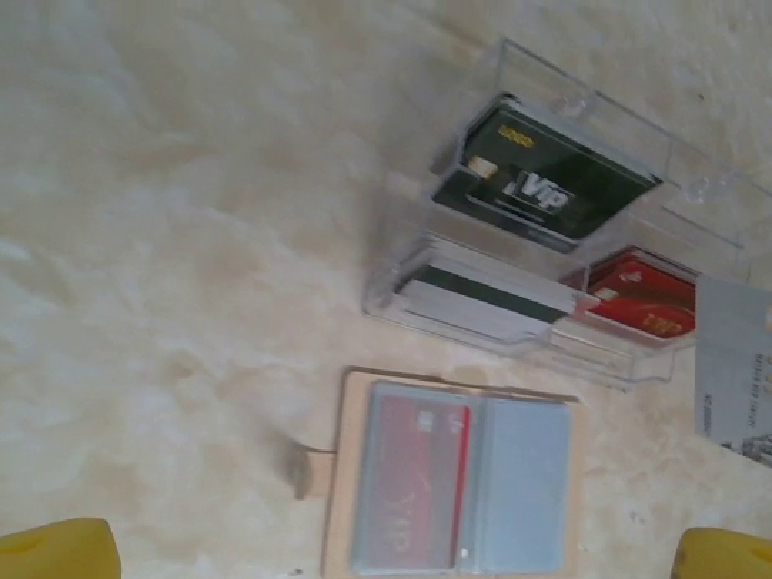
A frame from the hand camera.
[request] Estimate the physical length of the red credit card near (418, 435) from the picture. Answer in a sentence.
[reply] My estimate is 9.1 cm.
